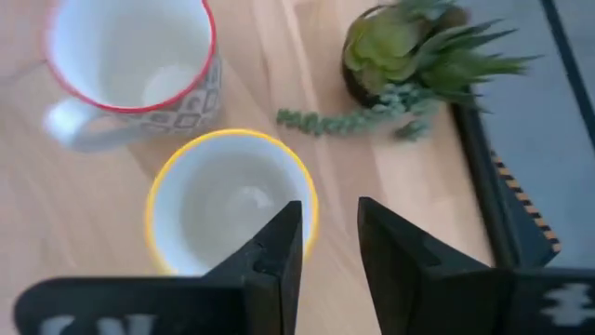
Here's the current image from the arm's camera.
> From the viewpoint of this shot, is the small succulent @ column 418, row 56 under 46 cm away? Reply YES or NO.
YES
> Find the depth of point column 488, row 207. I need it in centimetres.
31.9 cm
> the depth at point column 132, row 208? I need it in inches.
9.8 in
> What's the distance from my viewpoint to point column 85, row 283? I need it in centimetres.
3.4 cm
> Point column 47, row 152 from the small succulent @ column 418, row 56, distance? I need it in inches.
12.7 in
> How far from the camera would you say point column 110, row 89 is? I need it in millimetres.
167 mm
